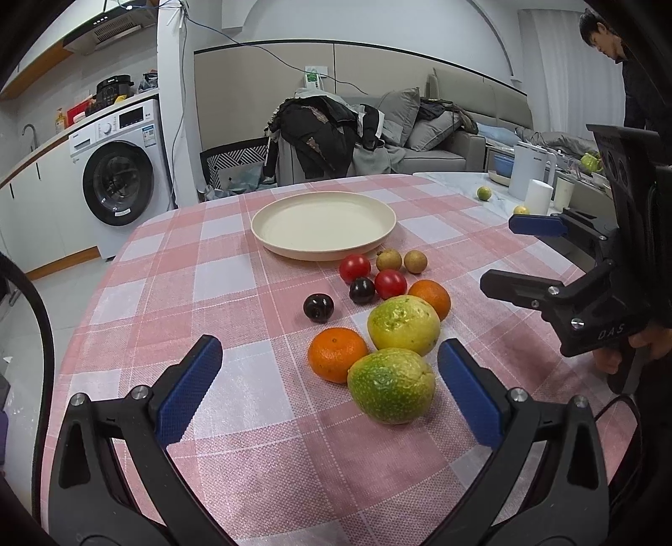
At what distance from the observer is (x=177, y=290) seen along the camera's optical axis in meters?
0.258

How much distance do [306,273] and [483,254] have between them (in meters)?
0.227

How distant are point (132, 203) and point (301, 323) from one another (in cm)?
133.9

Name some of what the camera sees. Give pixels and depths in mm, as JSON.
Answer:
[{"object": "yellow guava", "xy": [404, 324], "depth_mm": 160}, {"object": "dark plum", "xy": [318, 308], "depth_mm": 209}, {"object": "green guava", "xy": [392, 385], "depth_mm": 122}, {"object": "table", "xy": [235, 462], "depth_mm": 116}, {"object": "plate", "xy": [324, 202], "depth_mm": 418}]

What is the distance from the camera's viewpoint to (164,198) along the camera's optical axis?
113.2cm

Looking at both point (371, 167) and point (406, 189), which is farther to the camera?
point (371, 167)

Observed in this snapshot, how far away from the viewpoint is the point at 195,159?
127.4 cm

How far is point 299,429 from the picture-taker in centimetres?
13.9

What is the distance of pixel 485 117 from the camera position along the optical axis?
6.431ft

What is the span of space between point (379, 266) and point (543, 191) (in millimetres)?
648

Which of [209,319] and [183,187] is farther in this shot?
[183,187]

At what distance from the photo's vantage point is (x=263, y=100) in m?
1.500

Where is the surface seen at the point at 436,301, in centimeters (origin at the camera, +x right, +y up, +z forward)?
(8.6, -3.0, 19.2)

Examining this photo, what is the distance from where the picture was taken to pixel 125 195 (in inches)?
42.65

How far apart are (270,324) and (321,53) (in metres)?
1.979

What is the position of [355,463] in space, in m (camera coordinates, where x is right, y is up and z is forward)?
(0.016, -0.118, 0.118)

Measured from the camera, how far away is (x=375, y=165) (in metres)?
1.218

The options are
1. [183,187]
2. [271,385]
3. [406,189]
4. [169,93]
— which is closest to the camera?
[271,385]
